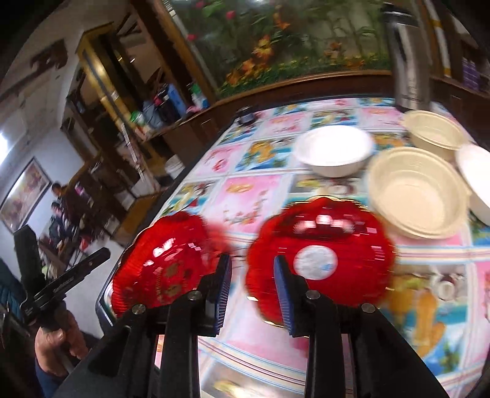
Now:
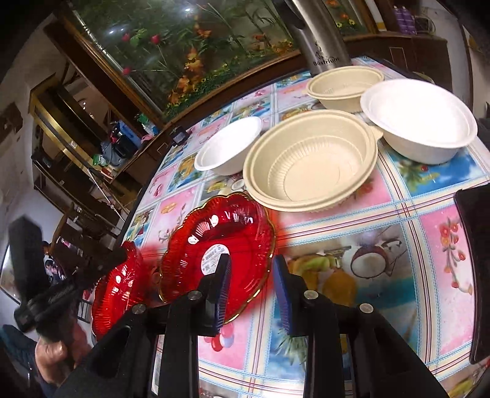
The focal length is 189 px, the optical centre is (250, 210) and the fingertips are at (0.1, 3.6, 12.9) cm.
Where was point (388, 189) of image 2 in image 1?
[461, 235]
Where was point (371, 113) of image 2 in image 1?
[464, 172]
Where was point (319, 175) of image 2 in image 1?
[416, 207]
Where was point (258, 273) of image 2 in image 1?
[378, 285]
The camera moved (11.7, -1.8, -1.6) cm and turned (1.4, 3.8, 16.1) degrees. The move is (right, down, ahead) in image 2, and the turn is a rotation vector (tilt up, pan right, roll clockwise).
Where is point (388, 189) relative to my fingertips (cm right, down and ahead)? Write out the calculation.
In image 1: (461, 235)
Lens distortion: too large to triangulate
Depth ≈ 15.2 cm
Right of the camera ≈ 13.9 cm
Down from the camera ≈ -2.1 cm
From the fingertips = (right, down, depth) − fingertips = (13.9, -2.1, 15.2) − (0.1, 3.6, 12.9) = (13.8, -5.7, 2.3) cm
Between the fingers? no
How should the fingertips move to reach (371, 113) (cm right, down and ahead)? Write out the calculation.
In image 1: (464, 172)
Lens distortion: too large to triangulate
Depth ≈ 15.0 cm
Right of the camera ≈ 12.8 cm
Down from the camera ≈ -10.3 cm
From the fingertips = (right, down, depth) − fingertips = (12.8, -10.3, 15.0) − (0.1, 3.6, 12.9) = (12.7, -13.9, 2.1) cm
Between the fingers? no
